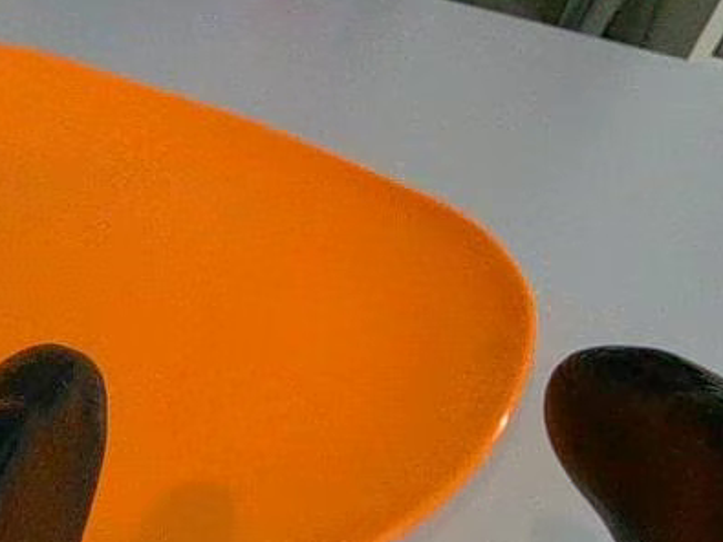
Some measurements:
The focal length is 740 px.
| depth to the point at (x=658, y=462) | 85 millimetres |
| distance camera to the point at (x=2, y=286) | 179 millimetres |
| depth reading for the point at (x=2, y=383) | 77 millimetres |
